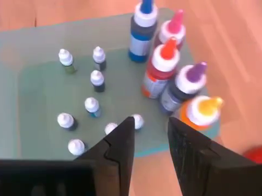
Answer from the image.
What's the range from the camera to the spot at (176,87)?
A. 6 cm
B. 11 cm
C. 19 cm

C

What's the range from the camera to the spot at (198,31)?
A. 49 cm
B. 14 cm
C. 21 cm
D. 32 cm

D

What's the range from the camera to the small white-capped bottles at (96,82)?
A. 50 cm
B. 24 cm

B

